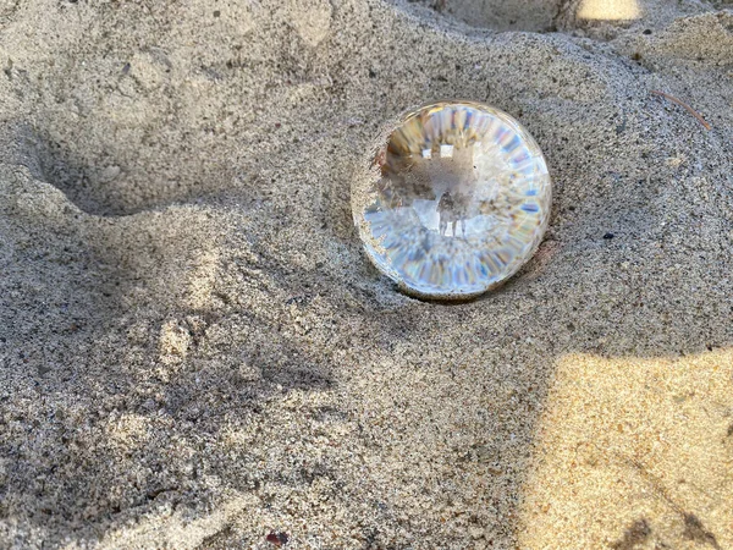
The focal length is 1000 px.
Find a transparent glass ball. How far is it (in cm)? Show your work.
Position in the image: (452, 199)
Edge pixels: (386, 273), (518, 124)
Apparent size = sqrt((518 - 386)^2 + (273 - 124)^2) = 199 px
Actual size ≈ 7.9 cm
Depth = focal length * actual size / apparent size = 1000 * 7.9 / 199 = 39.7 cm
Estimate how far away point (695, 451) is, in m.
0.343
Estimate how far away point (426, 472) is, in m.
0.350
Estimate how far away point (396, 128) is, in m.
0.401
